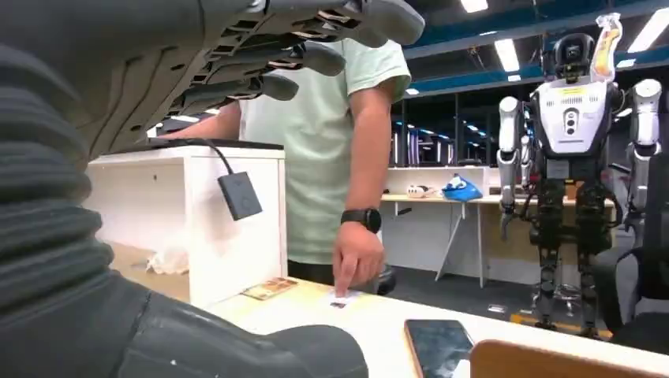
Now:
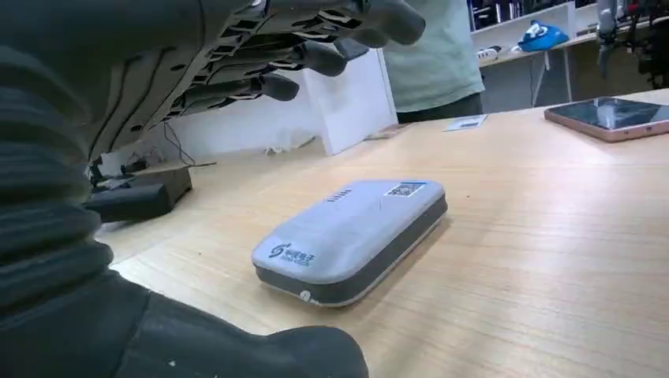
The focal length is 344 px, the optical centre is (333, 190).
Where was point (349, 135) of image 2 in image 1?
[223, 288]
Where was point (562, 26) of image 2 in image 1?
[478, 184]
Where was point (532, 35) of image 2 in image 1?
[454, 186]
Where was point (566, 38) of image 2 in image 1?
[480, 195]
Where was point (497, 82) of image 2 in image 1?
[421, 217]
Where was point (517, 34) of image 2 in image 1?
[443, 181]
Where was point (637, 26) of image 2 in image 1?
[530, 202]
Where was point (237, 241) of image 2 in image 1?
out of view
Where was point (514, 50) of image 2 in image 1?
[439, 194]
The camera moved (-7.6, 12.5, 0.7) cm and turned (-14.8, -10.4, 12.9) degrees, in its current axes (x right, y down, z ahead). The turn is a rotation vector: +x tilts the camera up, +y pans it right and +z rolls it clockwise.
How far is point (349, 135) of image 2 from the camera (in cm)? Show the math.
In image 1: (223, 288)
Lens distortion: small
With the camera's turn undone = (223, 288) rotated by (14.8, 10.4, -12.9) degrees = (305, 209)
Parallax in y = 209 - 135 = 74 px
Pixels from centre = 209 - 190 = 19 px
Depth = (focal length * move down - pixels from centre * move ahead) / parallax = (344 * 12.5 - 19 * 0.7) / 74 = (4300 - 13.3) / 74 = 4286.7 / 74 = 57.9 cm
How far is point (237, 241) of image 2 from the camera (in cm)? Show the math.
In image 1: out of view, so can't triangulate
Depth: about 30.5 cm
